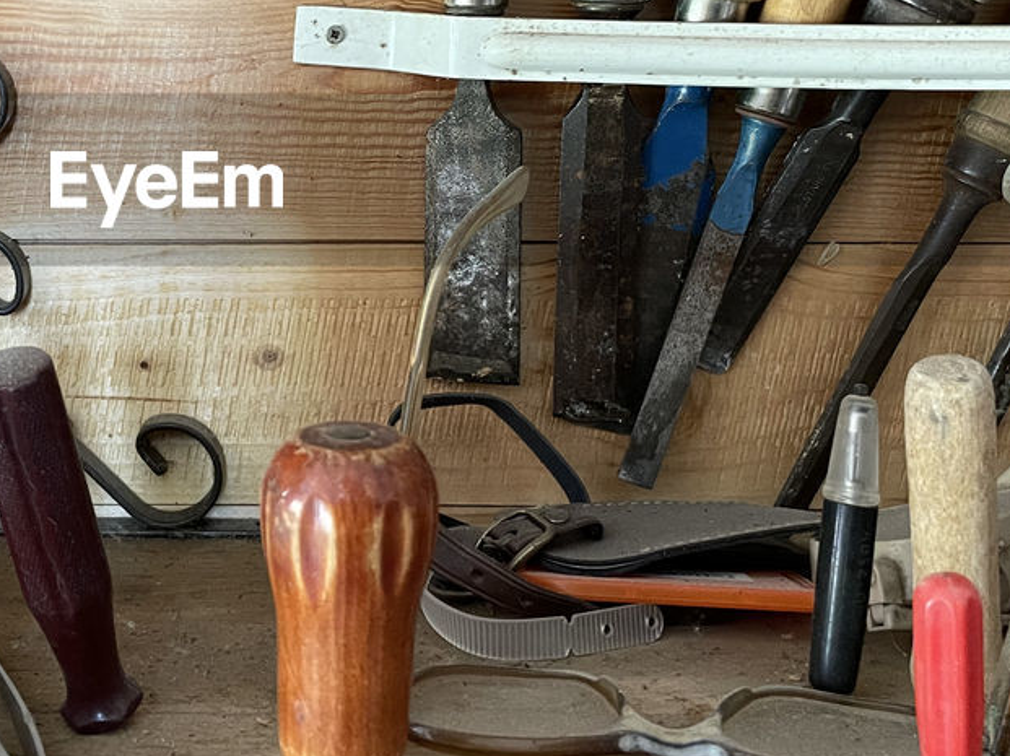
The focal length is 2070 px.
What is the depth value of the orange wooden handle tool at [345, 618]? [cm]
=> About 44.1 centimeters
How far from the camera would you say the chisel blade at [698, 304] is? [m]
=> About 0.632 meters
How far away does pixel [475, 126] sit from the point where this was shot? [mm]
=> About 636 millimeters
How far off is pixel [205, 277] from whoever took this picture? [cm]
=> About 66.7 centimeters
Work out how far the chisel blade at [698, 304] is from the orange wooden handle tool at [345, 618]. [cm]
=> About 22.7 centimeters
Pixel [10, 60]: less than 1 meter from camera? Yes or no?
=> Yes
